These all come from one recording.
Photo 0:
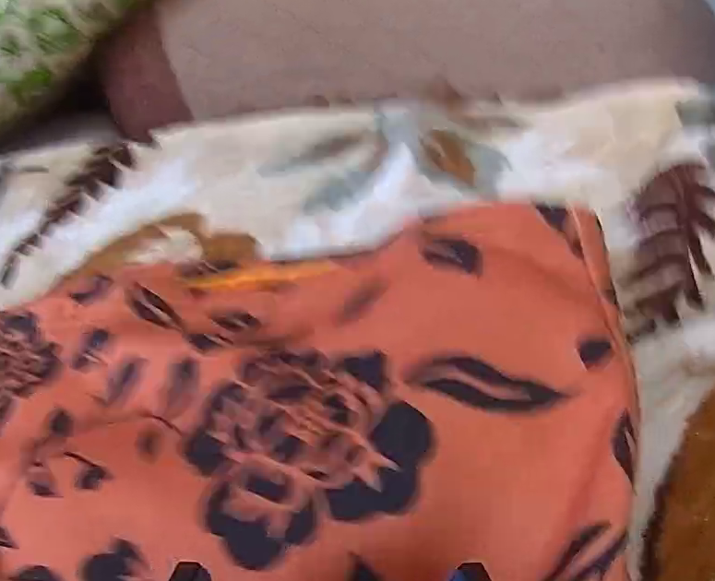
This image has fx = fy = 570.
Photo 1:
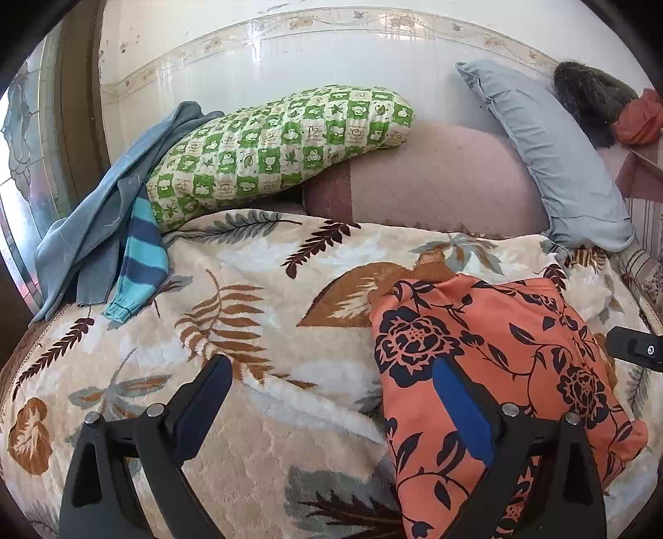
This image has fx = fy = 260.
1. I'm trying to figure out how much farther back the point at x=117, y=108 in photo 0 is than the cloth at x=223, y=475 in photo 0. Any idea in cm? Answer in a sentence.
The additional distance from the camera to the point at x=117, y=108 in photo 0, beyond the cloth at x=223, y=475 in photo 0, is 34.0 cm.
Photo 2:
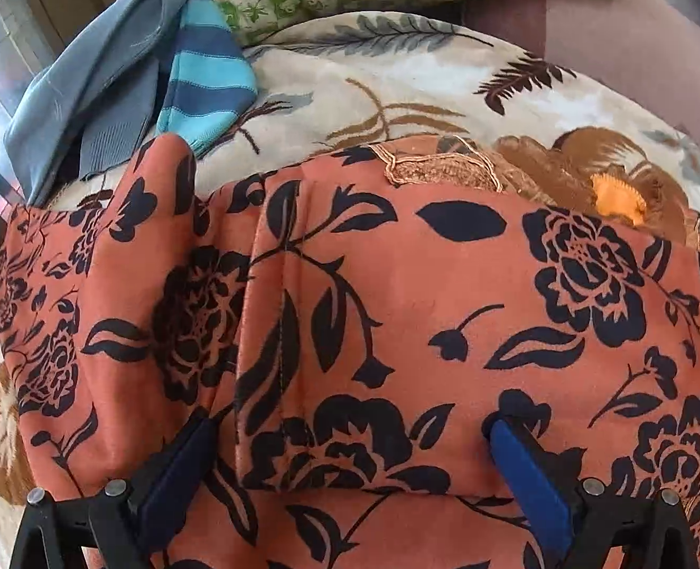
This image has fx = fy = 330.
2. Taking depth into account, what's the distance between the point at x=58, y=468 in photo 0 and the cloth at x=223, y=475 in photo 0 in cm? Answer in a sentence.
The distance of the point at x=58, y=468 in photo 0 from the cloth at x=223, y=475 in photo 0 is about 6.9 cm.
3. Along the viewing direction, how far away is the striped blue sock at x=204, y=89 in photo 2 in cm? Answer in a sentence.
From the lens, the striped blue sock at x=204, y=89 in photo 2 is about 21.9 cm away.
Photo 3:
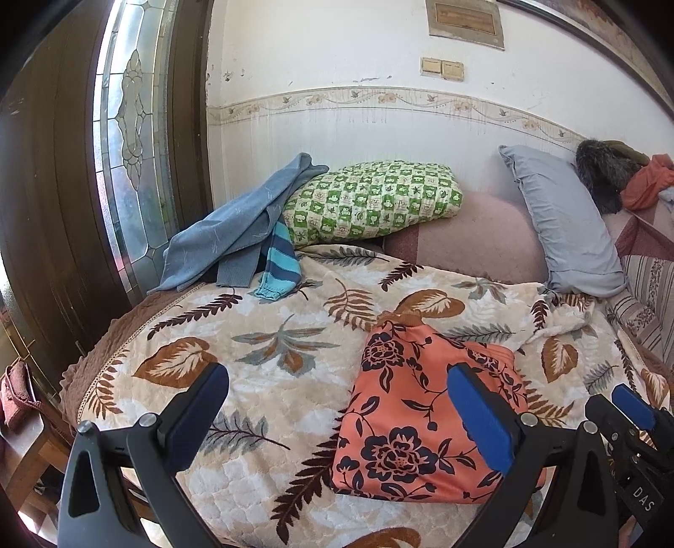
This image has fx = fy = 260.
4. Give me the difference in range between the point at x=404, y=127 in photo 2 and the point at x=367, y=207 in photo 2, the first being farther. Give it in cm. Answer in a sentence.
Depth-wise, the point at x=404, y=127 in photo 2 exceeds the point at x=367, y=207 in photo 2 by 5.3 cm.
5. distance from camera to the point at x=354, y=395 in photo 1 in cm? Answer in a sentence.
Looking through the camera, the point at x=354, y=395 in photo 1 is about 20.0 cm away.
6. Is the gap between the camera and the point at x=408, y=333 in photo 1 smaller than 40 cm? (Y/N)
Y
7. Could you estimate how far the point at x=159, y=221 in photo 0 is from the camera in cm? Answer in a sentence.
Relative to the camera, the point at x=159, y=221 in photo 0 sits at a depth of 33.4 cm.
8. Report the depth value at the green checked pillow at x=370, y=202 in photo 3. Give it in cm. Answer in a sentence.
The green checked pillow at x=370, y=202 in photo 3 sits 65.3 cm from the camera.
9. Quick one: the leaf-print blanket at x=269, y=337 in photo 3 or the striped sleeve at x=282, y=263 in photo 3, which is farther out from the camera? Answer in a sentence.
As for the striped sleeve at x=282, y=263 in photo 3 and the leaf-print blanket at x=269, y=337 in photo 3, the farther away is the striped sleeve.
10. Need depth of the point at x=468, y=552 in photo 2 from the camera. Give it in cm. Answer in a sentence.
The point at x=468, y=552 in photo 2 sits 7.1 cm from the camera.
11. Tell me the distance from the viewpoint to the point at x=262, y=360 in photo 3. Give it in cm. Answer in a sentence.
From the lens, the point at x=262, y=360 in photo 3 is about 38.3 cm away.
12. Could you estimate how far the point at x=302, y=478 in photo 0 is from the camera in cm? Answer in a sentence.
Seen from the camera, the point at x=302, y=478 in photo 0 lies at a depth of 14.3 cm.
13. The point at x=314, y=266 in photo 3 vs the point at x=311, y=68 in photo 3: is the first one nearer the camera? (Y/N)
Y
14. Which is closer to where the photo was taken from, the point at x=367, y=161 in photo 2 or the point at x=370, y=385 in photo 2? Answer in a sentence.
Out of the point at x=367, y=161 in photo 2 and the point at x=370, y=385 in photo 2, closest to the camera is the point at x=370, y=385 in photo 2.
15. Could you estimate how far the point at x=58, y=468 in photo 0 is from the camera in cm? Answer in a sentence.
Seen from the camera, the point at x=58, y=468 in photo 0 lies at a depth of 17.0 cm.
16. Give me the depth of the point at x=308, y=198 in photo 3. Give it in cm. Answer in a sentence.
The distance from the camera to the point at x=308, y=198 in photo 3 is 67.6 cm.
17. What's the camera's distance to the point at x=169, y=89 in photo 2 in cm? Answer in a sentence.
As far as I can tell, the point at x=169, y=89 in photo 2 is 21.3 cm from the camera.
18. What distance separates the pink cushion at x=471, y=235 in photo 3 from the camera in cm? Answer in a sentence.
The distance between the lens and the pink cushion at x=471, y=235 in photo 3 is 67.9 cm.
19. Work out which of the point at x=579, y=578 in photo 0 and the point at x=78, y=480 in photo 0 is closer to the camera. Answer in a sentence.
Between the point at x=579, y=578 in photo 0 and the point at x=78, y=480 in photo 0, the one closer to the camera is the point at x=579, y=578 in photo 0.
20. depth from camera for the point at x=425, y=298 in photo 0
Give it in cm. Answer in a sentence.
Relative to the camera, the point at x=425, y=298 in photo 0 sits at a depth of 18.0 cm.
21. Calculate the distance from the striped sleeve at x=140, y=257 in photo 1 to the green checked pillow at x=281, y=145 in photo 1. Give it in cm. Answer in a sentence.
The distance from the striped sleeve at x=140, y=257 in photo 1 to the green checked pillow at x=281, y=145 in photo 1 is 29.4 cm.
